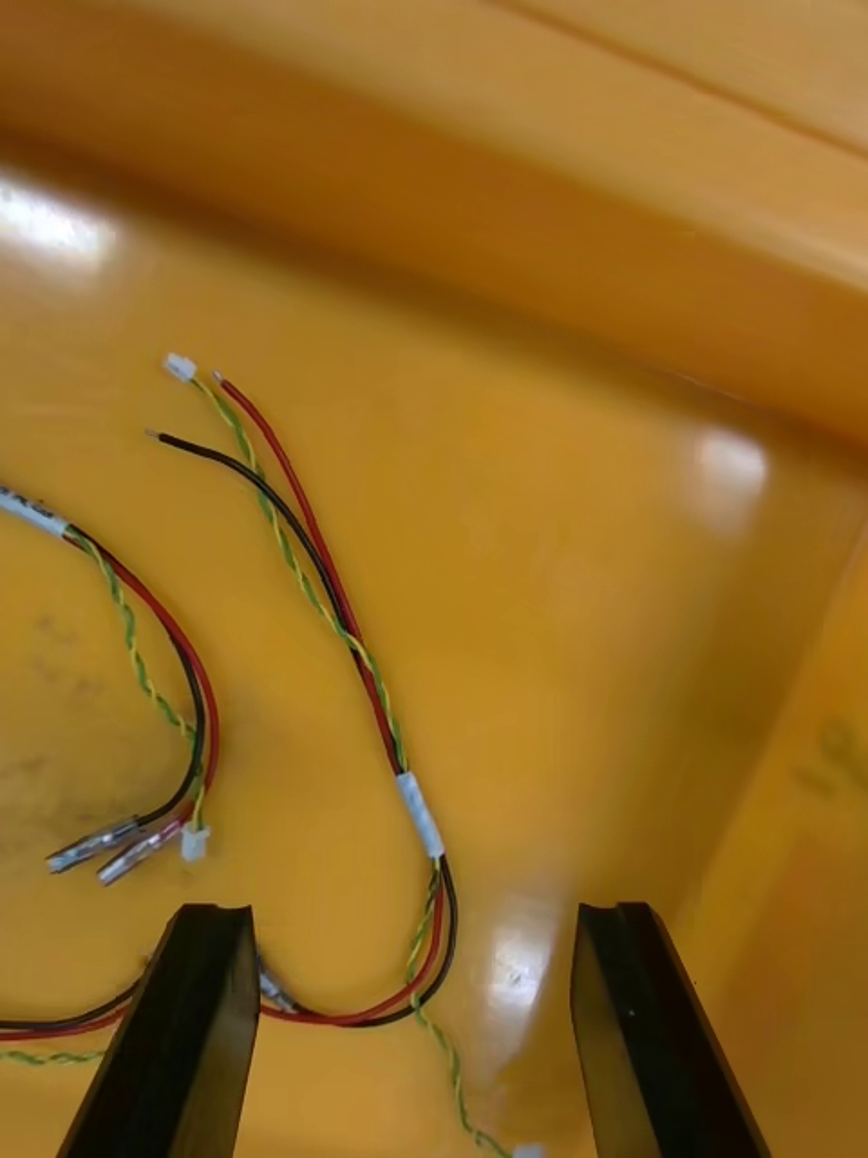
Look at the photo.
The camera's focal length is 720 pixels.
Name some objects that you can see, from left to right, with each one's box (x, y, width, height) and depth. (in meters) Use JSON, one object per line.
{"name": "wire harness", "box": [0, 487, 219, 398], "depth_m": 0.170}
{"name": "wire harness", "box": [150, 355, 358, 803], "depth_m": 0.180}

